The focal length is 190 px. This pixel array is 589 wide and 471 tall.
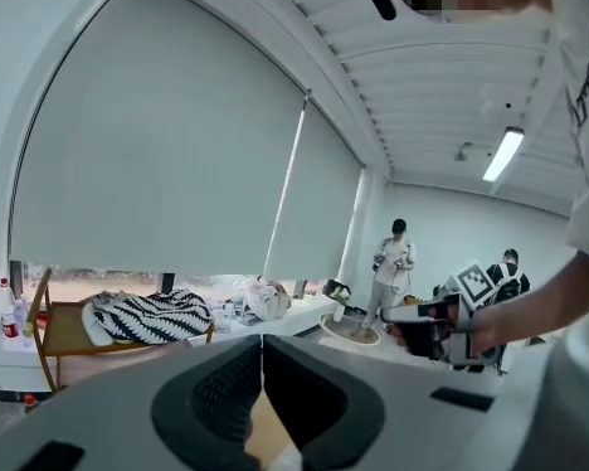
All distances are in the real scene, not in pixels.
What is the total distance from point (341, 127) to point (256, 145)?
53.85 inches

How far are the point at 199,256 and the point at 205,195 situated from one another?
1.304ft

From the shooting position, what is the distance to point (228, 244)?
1305 mm

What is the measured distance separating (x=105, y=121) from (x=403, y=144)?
3436 mm

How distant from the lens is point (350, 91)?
1.760m

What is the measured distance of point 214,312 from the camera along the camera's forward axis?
3.869 feet

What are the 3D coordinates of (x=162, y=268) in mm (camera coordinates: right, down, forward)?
(-771, 197, 948)

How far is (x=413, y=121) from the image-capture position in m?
2.103

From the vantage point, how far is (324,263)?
255.7 centimetres

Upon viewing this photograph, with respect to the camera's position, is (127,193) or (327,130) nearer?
(127,193)

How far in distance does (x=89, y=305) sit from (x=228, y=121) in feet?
4.197

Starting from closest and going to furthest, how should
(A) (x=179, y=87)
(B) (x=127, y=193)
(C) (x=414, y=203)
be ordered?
1. (B) (x=127, y=193)
2. (A) (x=179, y=87)
3. (C) (x=414, y=203)

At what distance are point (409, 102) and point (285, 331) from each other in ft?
9.293

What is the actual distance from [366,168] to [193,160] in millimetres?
2821

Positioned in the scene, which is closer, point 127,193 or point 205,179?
point 127,193

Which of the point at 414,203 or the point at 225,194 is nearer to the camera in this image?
the point at 225,194

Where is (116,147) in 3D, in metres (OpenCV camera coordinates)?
(-0.845, -0.447, 0.639)

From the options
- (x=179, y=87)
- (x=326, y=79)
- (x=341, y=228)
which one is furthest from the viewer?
(x=341, y=228)

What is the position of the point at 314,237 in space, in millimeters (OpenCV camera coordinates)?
(226, 21, 2210)

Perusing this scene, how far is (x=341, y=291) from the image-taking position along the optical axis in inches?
70.92

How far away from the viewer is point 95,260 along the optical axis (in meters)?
0.635

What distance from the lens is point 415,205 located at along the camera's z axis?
3495mm

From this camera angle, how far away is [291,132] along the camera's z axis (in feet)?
5.260
